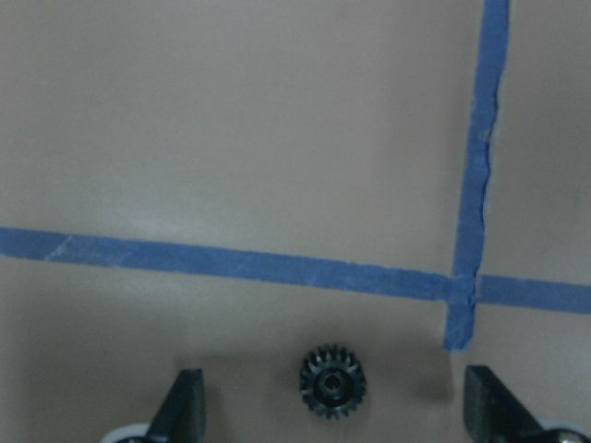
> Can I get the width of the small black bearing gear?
Around 2.2 centimeters.
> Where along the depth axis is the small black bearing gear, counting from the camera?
Around 14.4 centimeters.
